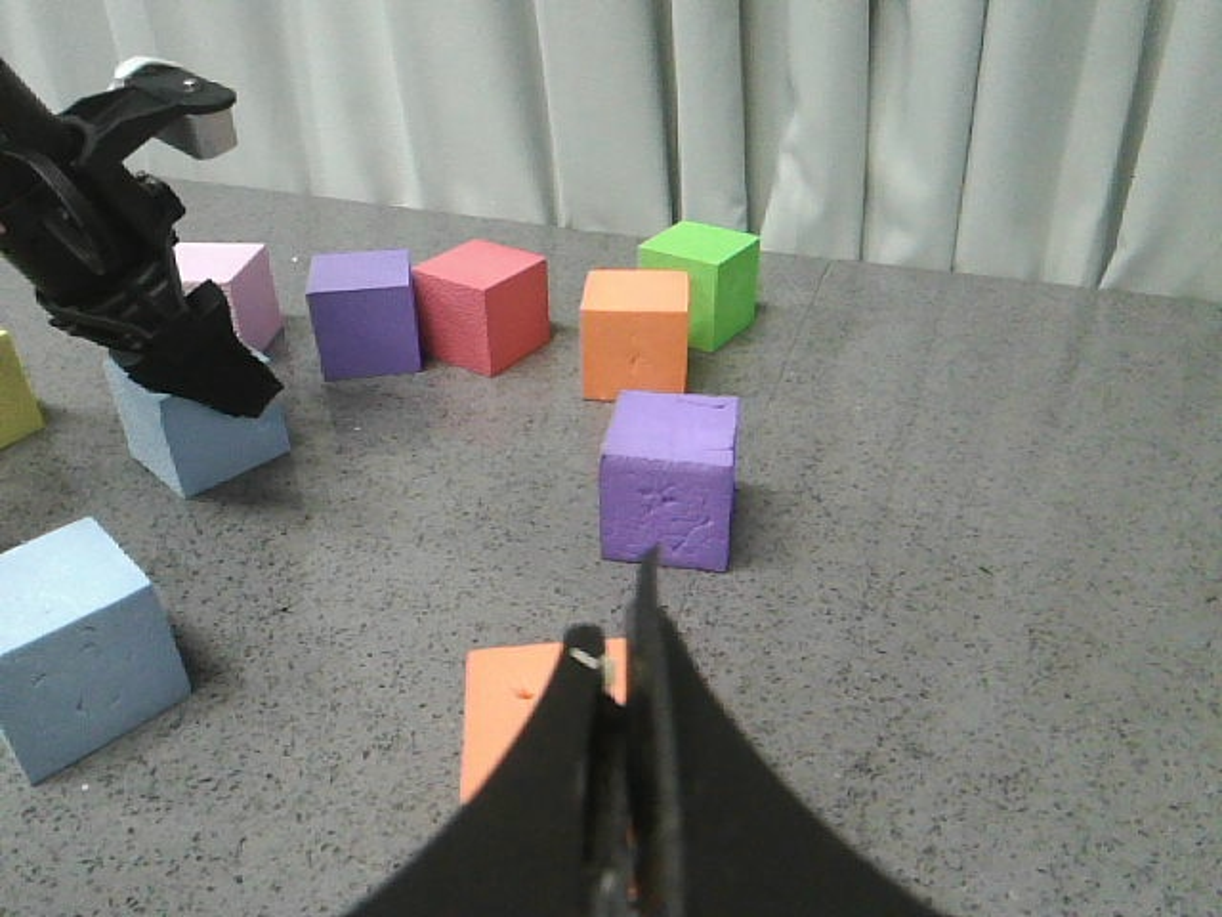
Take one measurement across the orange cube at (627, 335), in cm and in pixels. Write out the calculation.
Real size ≈ 6.0 cm
Edge pixels: (581, 335), (686, 335)
Apparent size = 686 - 581 = 105 px
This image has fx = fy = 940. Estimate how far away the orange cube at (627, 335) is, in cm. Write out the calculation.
Distance from the camera = focal length * real size / apparent size = 940 * 6.0 / 105 = 53.7 cm
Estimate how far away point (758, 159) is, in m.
0.746
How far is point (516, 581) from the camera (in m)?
0.428
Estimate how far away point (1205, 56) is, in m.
0.597
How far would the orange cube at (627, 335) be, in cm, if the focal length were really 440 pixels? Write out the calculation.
Distance from the camera = focal length * real size / apparent size = 440 * 6.0 / 105 = 25.1 cm
